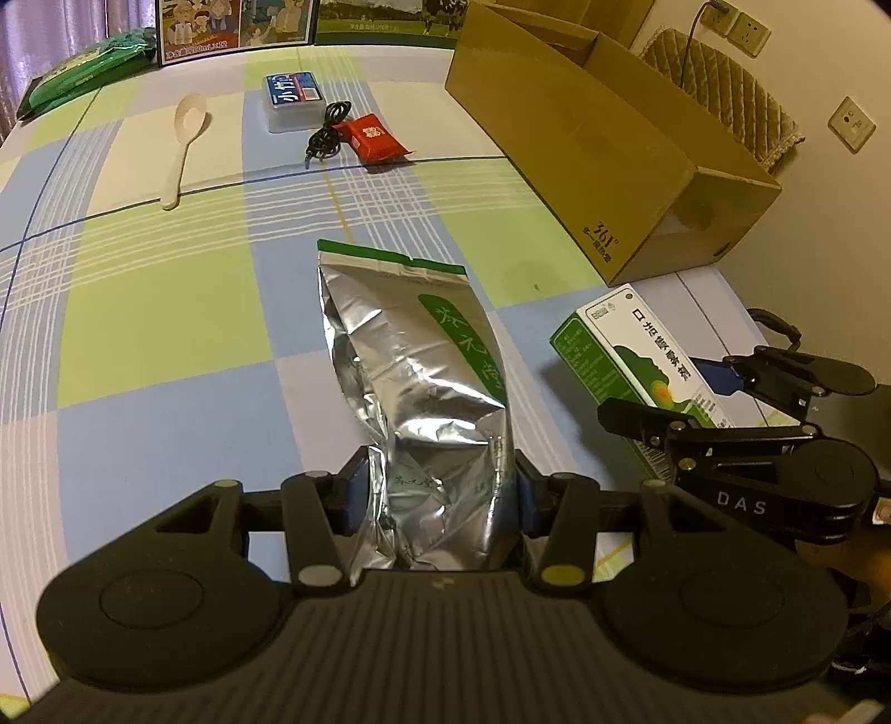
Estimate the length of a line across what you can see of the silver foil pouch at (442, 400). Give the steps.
Physical span: about 5.2 cm
Edges: (353, 410), (506, 393)
Span in the image = sqrt((506 - 353)^2 + (410 - 393)^2) = 154 px
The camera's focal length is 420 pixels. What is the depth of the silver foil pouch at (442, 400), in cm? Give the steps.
Distance = focal length * physical span / span in the image = 420 * 5.2 / 154 = 14.2 cm
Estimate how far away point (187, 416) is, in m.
0.19
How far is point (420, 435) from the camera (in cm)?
12.8
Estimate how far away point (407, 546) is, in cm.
11.8
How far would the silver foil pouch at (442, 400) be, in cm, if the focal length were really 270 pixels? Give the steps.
Distance = focal length * physical span / span in the image = 270 * 5.2 / 154 = 9.1 cm
